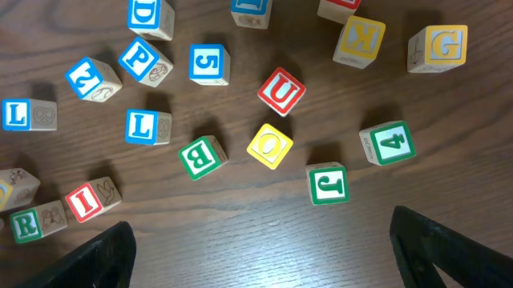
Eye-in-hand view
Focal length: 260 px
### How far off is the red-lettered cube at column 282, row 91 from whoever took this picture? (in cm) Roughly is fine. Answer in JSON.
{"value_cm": 22}

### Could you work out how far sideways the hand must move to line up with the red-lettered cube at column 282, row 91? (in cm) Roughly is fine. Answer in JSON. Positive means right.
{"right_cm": 2}

